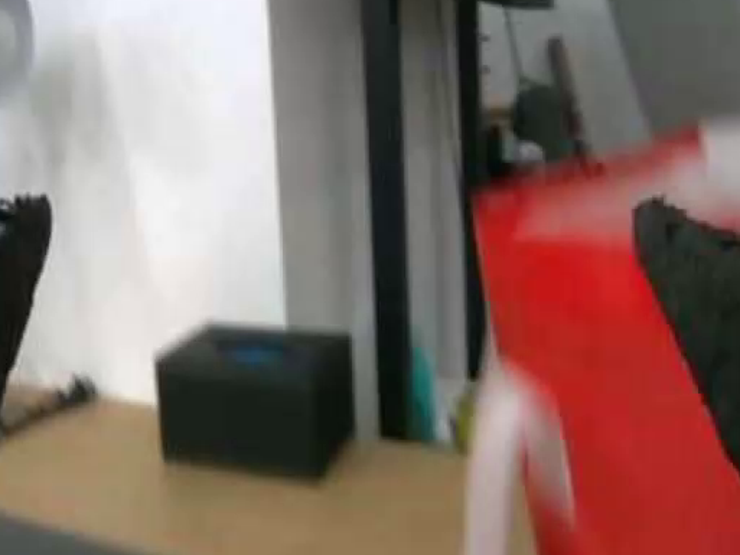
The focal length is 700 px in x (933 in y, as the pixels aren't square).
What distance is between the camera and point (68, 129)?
0.947 meters

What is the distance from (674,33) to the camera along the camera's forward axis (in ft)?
5.605

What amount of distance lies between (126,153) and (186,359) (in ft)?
0.853

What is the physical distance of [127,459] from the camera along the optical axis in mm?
830

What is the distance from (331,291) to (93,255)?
1.126 feet

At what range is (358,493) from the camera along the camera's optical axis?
75.5 centimetres

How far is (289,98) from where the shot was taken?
86.6 centimetres

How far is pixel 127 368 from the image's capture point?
981 millimetres

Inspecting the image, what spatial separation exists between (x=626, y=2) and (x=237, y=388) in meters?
1.449

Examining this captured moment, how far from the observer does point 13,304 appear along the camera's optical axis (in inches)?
4.35

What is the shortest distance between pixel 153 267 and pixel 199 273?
75mm

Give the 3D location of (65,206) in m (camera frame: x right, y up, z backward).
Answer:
(-0.441, 0.076, -0.972)

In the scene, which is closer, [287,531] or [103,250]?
[287,531]

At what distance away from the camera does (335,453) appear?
79.9 centimetres

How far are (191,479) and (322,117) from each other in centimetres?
39.3

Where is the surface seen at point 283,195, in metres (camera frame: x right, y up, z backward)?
(-0.108, 0.076, -0.861)

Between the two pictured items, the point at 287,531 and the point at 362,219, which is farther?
the point at 362,219

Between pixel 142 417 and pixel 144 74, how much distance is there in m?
0.347

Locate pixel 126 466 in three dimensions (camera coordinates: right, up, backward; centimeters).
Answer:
(-29.0, -16.9, -81.6)

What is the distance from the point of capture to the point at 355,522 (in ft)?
2.326
